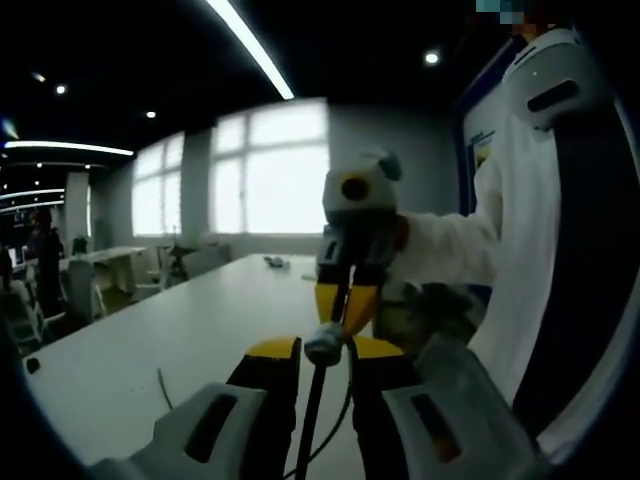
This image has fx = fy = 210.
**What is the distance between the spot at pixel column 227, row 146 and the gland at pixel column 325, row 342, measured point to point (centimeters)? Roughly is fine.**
300

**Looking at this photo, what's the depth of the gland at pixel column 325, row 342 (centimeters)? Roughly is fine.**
11

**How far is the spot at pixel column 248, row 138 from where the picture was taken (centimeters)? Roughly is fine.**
240

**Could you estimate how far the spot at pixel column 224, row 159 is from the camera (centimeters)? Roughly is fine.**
250

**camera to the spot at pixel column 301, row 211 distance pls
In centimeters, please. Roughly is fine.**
248

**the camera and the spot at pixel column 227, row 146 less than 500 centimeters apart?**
yes

